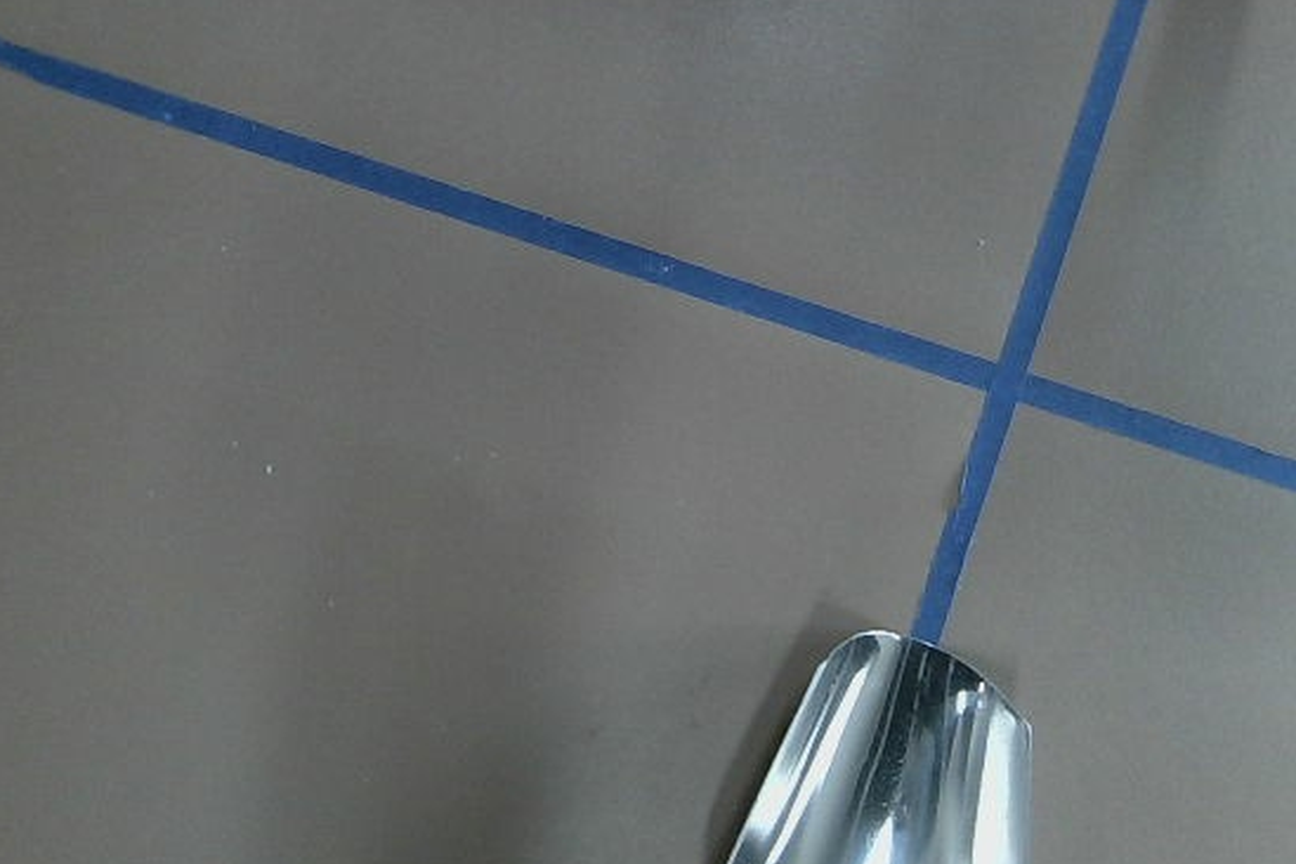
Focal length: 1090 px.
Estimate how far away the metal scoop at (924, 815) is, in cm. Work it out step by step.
Actual size ≈ 8.6 cm
Edges: (753, 809), (1024, 820)
Size in the image = √((1024 − 753)² + (820 − 809)²) = 271 px
Depth = focal length × actual size / size in the image = 1090 × 8.6 / 271 = 34.6 cm
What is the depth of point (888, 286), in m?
0.359
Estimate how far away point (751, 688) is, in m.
0.356
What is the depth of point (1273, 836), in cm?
35.9
